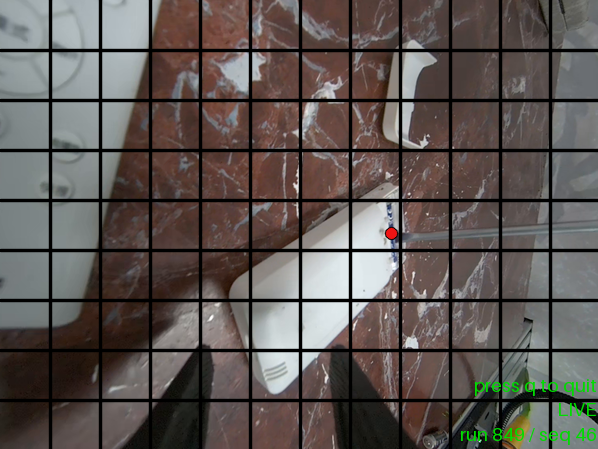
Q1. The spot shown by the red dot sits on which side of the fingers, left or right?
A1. right

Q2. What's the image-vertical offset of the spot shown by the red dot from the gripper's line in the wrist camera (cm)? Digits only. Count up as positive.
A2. 0.1

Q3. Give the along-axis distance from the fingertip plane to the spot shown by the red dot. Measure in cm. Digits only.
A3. 7.6

